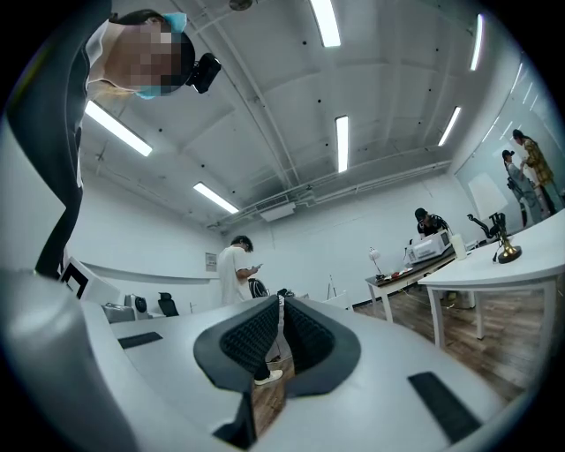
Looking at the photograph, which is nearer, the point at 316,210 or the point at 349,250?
the point at 349,250

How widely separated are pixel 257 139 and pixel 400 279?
289.8 centimetres

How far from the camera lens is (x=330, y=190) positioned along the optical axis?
361.0cm

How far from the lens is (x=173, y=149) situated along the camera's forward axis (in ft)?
5.865

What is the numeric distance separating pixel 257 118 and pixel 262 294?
266.9 centimetres

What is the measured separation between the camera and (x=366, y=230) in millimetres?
3091

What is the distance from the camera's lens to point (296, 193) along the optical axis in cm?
345.2

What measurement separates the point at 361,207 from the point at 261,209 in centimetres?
270.2

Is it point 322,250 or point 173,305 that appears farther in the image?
point 322,250

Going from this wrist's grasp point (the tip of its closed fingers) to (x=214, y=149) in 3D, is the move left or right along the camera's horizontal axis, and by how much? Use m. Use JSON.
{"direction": "left", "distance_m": 1.264}

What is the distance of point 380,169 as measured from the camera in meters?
3.223

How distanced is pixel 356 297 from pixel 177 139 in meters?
4.905

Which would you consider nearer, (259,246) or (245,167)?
(245,167)

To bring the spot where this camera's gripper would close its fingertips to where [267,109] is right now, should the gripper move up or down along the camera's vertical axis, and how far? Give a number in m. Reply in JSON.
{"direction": "up", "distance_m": 1.903}

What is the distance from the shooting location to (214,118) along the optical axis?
5.407ft

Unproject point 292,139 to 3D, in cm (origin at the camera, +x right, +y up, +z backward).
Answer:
(23.6, 189.1, -246.5)

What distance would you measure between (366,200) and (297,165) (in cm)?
215.7

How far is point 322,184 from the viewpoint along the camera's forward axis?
10.781ft

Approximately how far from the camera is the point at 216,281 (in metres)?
3.552

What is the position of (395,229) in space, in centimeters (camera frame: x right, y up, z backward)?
(294.4, -1.8, -279.6)

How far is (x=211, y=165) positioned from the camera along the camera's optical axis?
2404 millimetres

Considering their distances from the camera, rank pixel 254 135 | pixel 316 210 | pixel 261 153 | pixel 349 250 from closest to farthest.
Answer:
pixel 254 135 → pixel 261 153 → pixel 349 250 → pixel 316 210

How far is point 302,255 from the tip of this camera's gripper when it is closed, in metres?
3.508

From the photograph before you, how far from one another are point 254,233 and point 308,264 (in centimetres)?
194.1

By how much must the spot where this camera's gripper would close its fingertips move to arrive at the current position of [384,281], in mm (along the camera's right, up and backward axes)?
(1064, -480, -1005)

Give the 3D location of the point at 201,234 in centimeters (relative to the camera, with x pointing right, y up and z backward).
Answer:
(-231.4, -14.9, -352.6)

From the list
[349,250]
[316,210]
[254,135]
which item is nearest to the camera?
[254,135]
